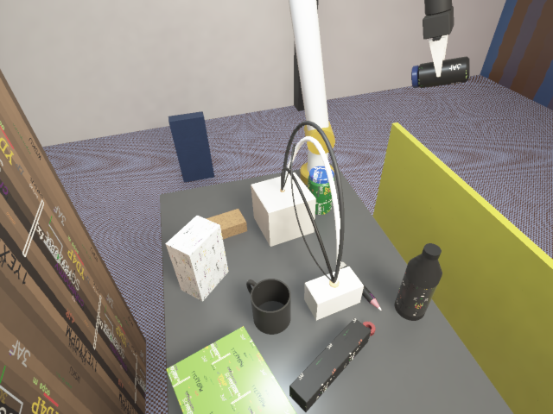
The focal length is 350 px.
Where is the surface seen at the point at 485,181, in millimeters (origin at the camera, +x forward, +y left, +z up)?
(2356, -1393, 170)

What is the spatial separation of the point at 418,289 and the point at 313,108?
1.722 feet

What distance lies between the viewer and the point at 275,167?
2542 millimetres

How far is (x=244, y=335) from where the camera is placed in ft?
2.17

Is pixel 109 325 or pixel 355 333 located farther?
pixel 109 325

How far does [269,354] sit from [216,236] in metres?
0.26

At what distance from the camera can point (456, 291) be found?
3.302ft

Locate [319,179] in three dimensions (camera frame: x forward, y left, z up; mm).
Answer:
(913, -111, 70)

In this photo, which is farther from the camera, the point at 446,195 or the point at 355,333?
the point at 446,195

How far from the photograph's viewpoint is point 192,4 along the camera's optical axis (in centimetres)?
254.3

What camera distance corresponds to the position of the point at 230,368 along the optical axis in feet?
2.01

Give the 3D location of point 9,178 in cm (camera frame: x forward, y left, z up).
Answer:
(73.1, 55.2, 6.0)

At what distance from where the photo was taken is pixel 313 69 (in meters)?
0.87

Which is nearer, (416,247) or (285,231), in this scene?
(285,231)

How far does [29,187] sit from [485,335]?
1.18 meters

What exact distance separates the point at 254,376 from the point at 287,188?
45.1 centimetres

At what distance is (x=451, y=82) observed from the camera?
2.947ft

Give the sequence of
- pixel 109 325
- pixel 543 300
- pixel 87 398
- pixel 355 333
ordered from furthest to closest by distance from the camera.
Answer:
pixel 109 325, pixel 87 398, pixel 543 300, pixel 355 333

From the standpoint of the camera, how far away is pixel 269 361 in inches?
26.92

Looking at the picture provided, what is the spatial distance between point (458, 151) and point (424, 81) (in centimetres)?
197.9

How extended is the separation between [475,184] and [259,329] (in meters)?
2.14

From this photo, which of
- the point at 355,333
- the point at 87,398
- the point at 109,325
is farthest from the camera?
the point at 109,325

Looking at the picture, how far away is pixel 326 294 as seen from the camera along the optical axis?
720mm
